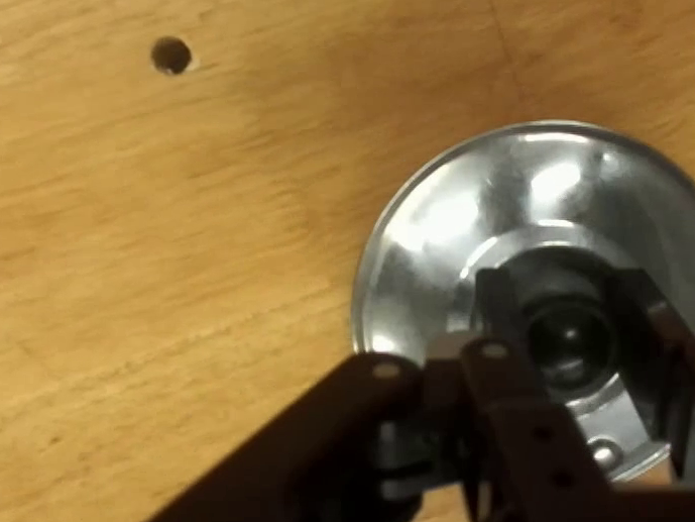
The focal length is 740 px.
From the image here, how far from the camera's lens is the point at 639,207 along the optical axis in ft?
0.54

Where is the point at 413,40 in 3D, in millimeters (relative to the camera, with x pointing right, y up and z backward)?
(16, 53, -177)

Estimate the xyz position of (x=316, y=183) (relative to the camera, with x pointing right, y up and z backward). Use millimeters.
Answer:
(-8, 19, -187)

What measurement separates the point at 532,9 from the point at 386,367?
0.333 feet

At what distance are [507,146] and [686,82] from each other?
0.05 metres

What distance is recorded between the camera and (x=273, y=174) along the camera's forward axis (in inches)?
7.38

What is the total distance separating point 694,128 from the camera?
175mm

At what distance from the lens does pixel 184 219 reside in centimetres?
19.2

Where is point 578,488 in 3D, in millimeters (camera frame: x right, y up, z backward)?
(27, -27, -84)

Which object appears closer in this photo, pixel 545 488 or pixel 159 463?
pixel 545 488

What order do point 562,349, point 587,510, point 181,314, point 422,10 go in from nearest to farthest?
point 587,510, point 562,349, point 422,10, point 181,314

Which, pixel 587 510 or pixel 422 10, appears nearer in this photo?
pixel 587 510

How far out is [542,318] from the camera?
0.501 ft

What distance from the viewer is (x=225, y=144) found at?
18.7 centimetres

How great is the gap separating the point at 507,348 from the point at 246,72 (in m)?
0.10

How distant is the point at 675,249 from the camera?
16.5 cm

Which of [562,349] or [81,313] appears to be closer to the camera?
[562,349]

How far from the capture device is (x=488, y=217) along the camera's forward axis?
168mm

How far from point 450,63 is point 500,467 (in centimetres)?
11.3

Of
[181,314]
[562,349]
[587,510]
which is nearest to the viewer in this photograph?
[587,510]

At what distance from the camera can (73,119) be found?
0.19m

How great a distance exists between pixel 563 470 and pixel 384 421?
30mm

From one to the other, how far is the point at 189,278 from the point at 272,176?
0.03 m
